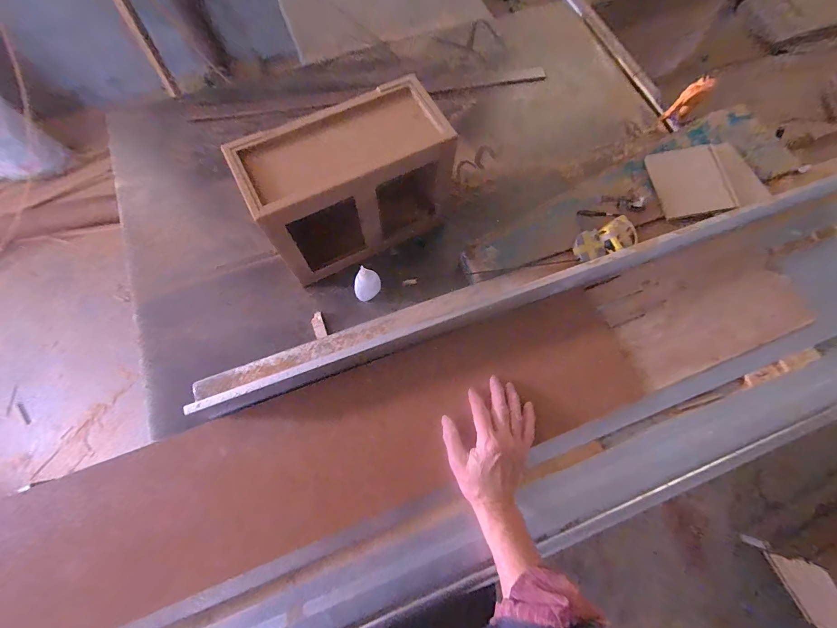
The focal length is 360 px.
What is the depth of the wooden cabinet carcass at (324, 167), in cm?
55.0
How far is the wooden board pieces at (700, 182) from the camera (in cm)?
58.9
